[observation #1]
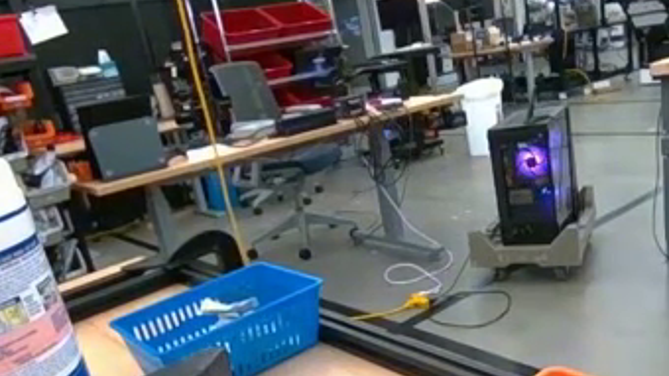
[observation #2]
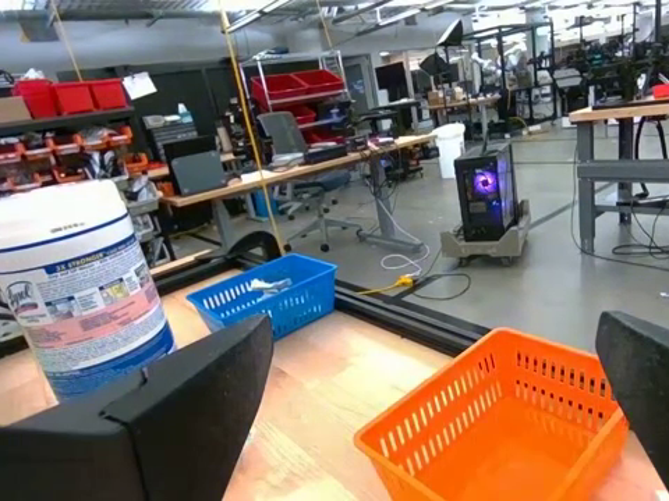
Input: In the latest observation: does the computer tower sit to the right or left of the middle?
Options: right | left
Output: right
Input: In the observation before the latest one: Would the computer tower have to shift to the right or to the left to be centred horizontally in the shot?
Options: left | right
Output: left
